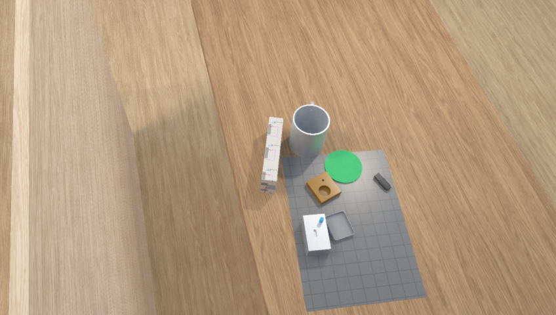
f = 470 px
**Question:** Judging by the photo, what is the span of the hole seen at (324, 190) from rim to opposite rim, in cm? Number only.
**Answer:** 3.0

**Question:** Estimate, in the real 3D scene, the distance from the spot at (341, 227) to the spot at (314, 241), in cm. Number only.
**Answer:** 9.5

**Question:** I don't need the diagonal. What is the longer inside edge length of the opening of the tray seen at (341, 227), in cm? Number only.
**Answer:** 6.1

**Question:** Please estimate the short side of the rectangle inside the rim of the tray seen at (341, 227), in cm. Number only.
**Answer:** 5.0

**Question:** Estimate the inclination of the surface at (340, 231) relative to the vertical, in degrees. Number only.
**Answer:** 90

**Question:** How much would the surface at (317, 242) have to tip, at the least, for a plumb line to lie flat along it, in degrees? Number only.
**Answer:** 90

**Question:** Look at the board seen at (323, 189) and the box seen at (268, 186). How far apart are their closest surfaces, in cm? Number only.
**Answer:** 7.4

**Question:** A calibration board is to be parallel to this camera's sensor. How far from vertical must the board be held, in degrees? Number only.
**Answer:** 59

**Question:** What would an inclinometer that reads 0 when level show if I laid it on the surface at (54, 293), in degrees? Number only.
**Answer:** 90

